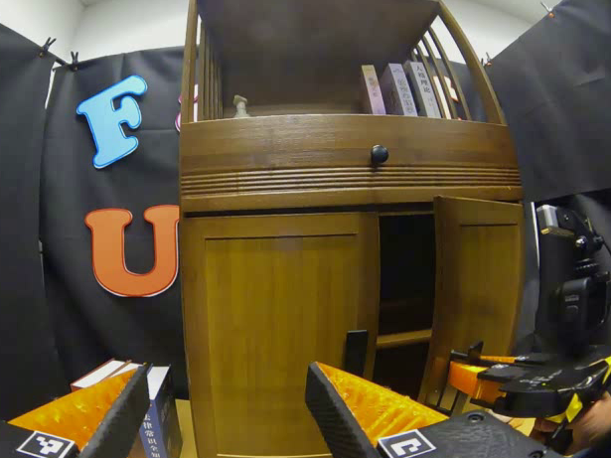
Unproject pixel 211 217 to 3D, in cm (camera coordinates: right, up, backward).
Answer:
(-12.7, 1.9, -41.6)

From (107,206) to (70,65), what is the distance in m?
0.727

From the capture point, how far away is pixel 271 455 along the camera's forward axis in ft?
1.463

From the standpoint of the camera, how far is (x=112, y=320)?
0.801 m

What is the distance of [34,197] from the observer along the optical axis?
0.687m

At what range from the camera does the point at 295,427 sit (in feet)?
1.457

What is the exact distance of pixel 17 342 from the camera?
55.0 cm

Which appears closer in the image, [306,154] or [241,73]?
[306,154]

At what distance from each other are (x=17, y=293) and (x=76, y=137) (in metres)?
0.615

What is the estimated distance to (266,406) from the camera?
0.439 metres

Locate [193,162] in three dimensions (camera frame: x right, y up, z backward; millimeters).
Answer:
(-153, 106, -411)

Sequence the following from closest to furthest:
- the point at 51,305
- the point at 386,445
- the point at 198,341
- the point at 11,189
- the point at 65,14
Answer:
the point at 386,445, the point at 198,341, the point at 11,189, the point at 51,305, the point at 65,14

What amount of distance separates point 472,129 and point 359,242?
0.292 meters

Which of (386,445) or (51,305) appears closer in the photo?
(386,445)

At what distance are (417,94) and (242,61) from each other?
19.28 inches

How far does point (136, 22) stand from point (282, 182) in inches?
70.12

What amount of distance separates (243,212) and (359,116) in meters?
0.230

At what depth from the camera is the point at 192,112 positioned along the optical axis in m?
0.454

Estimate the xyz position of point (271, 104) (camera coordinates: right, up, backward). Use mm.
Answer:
(-89, 436, -912)

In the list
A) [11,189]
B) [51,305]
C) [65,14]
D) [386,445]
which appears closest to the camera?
[386,445]

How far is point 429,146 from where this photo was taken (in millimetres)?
442

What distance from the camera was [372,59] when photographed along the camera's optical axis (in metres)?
0.795
